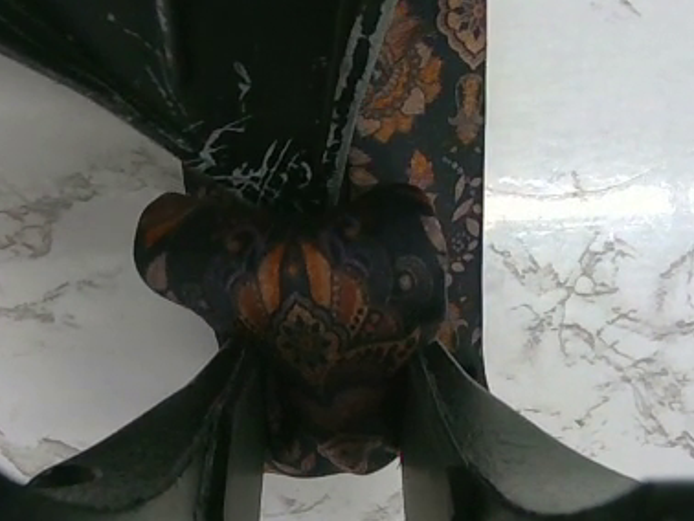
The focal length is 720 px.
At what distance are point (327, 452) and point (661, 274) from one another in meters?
0.087

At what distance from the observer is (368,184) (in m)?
0.150

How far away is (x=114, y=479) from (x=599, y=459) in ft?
0.461

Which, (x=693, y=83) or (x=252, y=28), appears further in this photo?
(x=693, y=83)

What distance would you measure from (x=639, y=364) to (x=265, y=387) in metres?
0.095

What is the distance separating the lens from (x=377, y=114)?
14.5 centimetres

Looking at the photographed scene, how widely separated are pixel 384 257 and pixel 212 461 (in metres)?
0.048

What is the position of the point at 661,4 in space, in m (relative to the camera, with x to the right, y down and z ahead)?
(0.064, -0.052, 0.144)

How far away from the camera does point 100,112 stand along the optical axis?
5.94 inches

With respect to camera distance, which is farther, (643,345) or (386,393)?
(643,345)

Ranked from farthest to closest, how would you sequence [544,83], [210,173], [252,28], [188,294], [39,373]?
[39,373]
[544,83]
[188,294]
[210,173]
[252,28]

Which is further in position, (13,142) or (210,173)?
(13,142)

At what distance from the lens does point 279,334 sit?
0.123m

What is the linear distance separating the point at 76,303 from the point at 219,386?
2.94 inches

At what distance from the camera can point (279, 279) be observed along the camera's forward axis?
0.389ft

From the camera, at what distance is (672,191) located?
0.157 metres

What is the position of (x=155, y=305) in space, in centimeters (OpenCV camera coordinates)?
(-4.4, 1.0, 16.5)

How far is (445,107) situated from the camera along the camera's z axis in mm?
146

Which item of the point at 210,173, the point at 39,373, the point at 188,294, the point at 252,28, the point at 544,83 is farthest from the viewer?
the point at 39,373

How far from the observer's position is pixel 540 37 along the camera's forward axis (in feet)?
0.480

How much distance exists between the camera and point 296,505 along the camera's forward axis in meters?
0.183

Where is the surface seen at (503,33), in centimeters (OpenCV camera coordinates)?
(3.2, -4.6, 14.6)

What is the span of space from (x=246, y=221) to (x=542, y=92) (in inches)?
2.80
